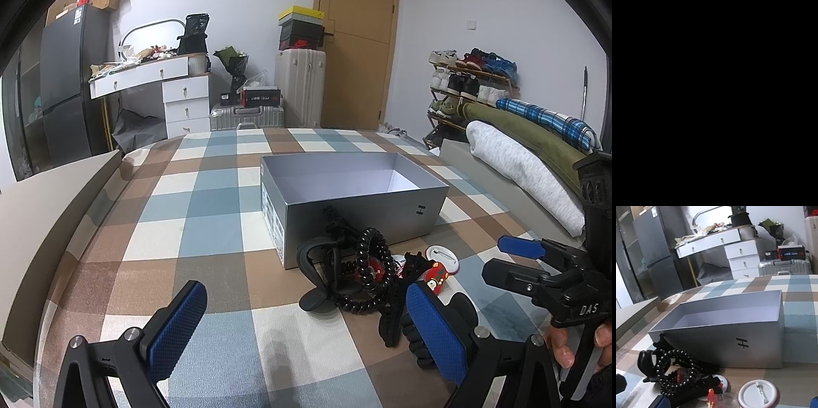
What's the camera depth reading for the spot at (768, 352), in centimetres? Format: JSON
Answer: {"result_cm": 17}
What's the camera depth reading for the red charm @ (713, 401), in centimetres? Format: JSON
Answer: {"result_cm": 14}
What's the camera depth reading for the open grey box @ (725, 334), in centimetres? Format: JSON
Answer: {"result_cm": 18}
